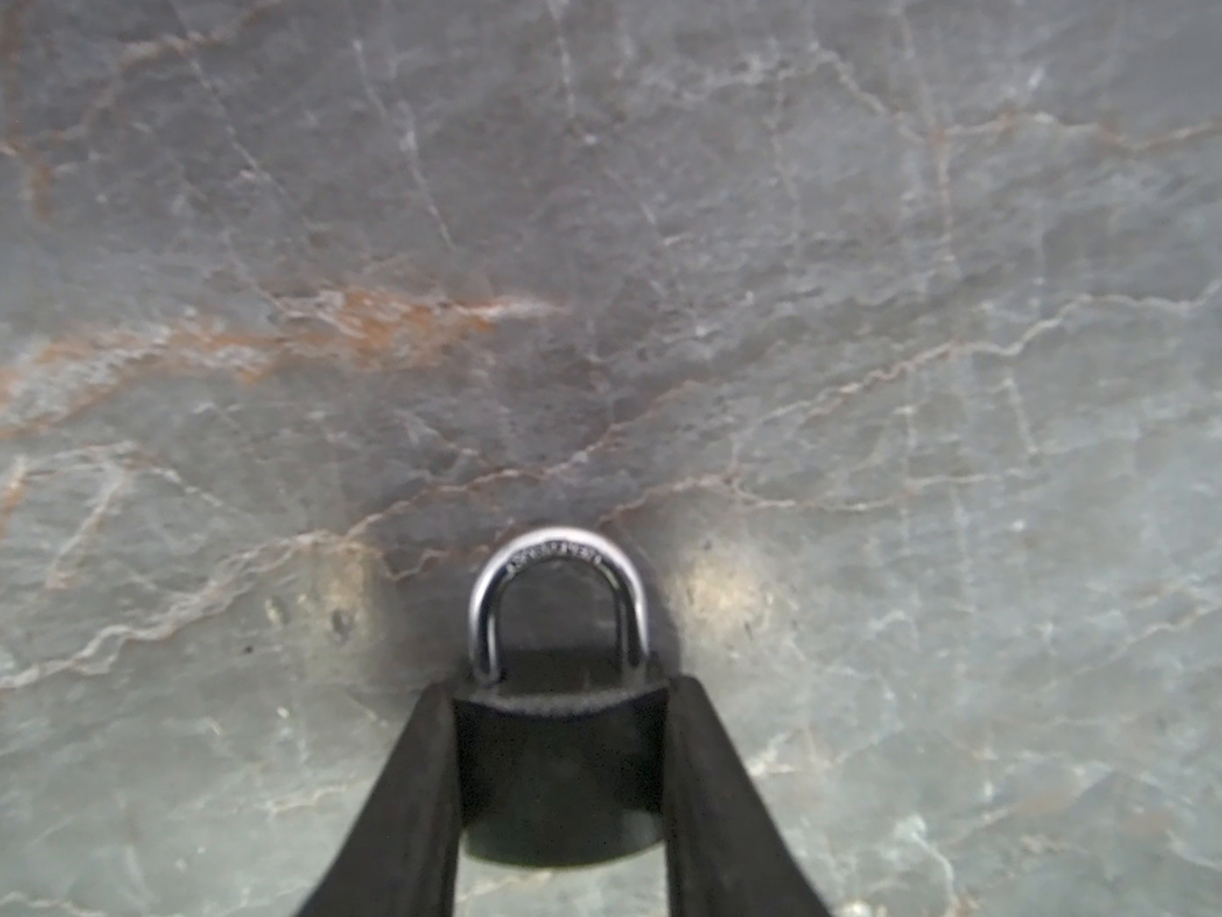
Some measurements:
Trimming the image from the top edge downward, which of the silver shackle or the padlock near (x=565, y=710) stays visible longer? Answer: the padlock
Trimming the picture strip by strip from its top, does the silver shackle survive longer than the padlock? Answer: no
